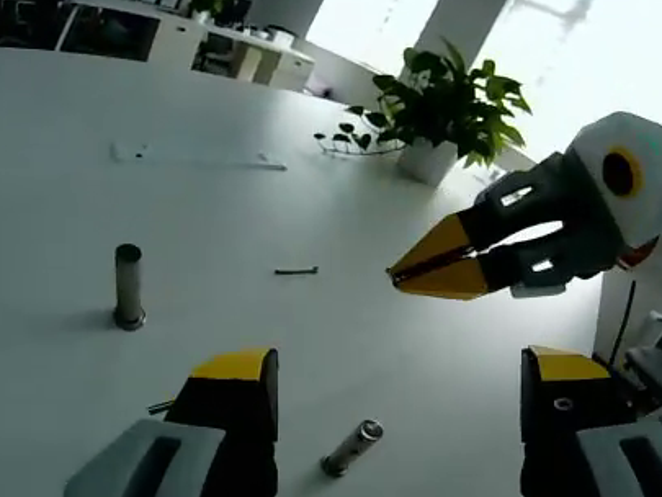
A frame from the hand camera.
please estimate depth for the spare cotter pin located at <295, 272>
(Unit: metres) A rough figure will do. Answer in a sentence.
Looking through the camera, the spare cotter pin located at <295, 272> is about 0.4 m away.
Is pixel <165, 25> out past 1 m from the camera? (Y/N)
Y
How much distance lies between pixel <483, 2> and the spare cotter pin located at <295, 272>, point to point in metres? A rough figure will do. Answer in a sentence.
The direct distance between pixel <483, 2> and the spare cotter pin located at <295, 272> works out to 2.9 m.
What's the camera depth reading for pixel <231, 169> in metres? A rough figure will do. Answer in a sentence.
The estimated depth of pixel <231, 169> from the camera is 0.5 m.
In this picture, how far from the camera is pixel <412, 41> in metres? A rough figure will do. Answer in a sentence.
In this image, the depth of pixel <412, 41> is roughly 2.7 m.
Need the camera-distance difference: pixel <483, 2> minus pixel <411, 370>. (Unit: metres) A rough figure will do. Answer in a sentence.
Depth-wise, pixel <483, 2> exceeds pixel <411, 370> by 1.8 m.
